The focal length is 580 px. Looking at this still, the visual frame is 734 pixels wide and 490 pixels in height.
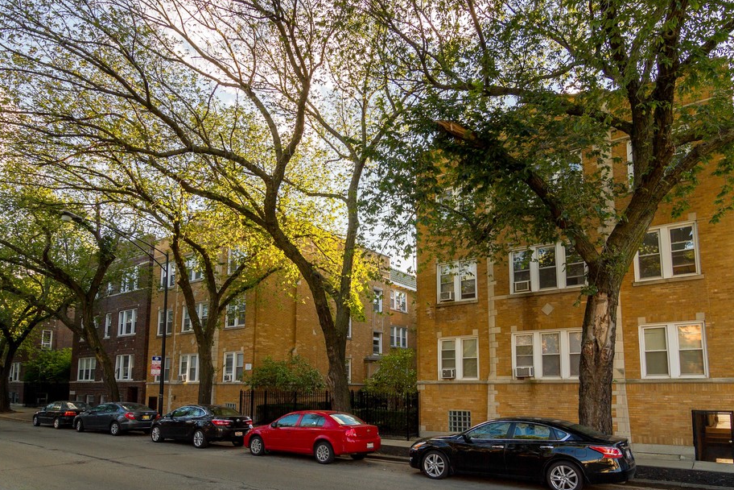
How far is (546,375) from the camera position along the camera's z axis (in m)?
19.6

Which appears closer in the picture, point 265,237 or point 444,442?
point 444,442

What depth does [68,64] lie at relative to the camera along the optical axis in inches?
621

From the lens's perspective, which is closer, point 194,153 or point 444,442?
point 444,442

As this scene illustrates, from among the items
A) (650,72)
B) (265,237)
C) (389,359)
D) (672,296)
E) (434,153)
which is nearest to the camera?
(650,72)

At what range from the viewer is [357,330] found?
122 feet

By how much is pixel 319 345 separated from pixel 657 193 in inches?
987

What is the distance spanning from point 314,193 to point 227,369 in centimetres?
1578

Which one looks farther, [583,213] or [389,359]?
[389,359]

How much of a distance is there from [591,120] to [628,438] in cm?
1068

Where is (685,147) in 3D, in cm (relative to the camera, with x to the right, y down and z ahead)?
(876, -267, 1592)

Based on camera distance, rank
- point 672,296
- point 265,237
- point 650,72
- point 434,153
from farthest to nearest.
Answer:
point 265,237 > point 672,296 > point 434,153 > point 650,72

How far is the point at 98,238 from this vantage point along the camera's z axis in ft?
89.2

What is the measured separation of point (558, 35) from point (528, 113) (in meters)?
1.92

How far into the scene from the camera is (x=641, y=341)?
17762 mm

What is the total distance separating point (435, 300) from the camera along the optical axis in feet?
74.7

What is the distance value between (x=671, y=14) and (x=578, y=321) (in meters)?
10.8

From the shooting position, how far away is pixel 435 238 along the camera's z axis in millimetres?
23028

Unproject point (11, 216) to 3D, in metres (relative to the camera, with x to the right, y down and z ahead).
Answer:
(-15.23, -1.23, 24.99)

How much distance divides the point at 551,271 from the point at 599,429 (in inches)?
330

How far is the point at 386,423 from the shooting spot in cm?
2305

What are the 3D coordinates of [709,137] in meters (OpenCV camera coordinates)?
(6.84, -2.15, 11.54)

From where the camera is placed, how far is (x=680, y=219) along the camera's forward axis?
17619mm
